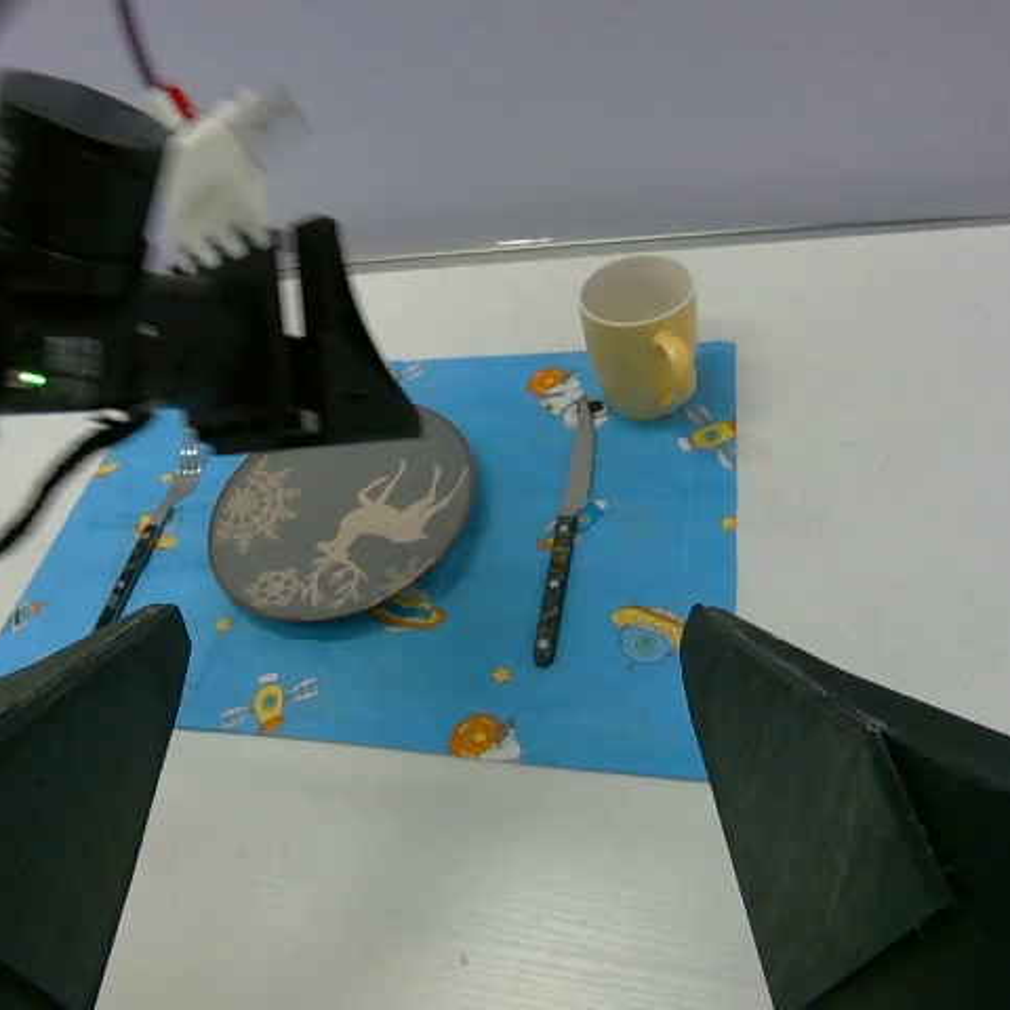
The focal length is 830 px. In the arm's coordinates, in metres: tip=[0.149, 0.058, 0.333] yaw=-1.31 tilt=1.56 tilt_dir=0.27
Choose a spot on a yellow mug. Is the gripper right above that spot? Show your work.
Yellow mug: pixel (634, 327)
Where the gripper would land: (617, 984)
Gap right in the image ≈ 0.069 m
Gap up in the image ≈ 0.359 m
Image right, in the arm's axes = (cos(yaw), sin(yaw)) = (cos(-1.31), sin(-1.31)) = (0.258, -0.966)
Image up, in the arm's axes = (-sin(yaw), cos(yaw)) = (0.966, 0.258)
Move = gap right × image right + gap up × image up = 0.069 × (0.258, -0.966) + 0.359 × (0.966, 0.258) = (0.365, 0.026) m
New position = tip + move = (0.149, 0.058) + (0.365, 0.026) = (0.514, 0.084) m
Length of the move = √(0.365² + 0.026²) = 0.366 m
Lined up (within 0.02 m)? 0.366 ≥ 0.02, so no
